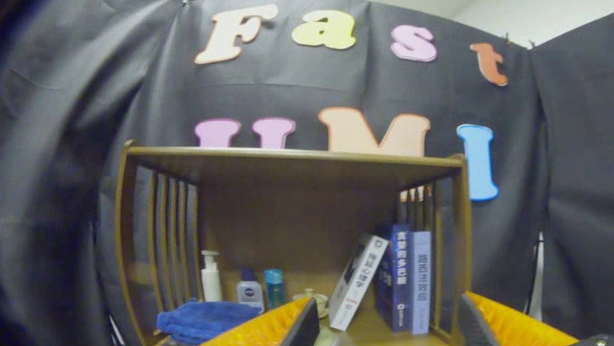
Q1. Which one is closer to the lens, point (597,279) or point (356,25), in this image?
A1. Point (597,279).

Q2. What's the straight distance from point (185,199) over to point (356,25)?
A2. Approximately 961 mm.

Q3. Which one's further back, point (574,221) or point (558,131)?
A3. Point (558,131).

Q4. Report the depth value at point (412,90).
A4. Approximately 892 mm.

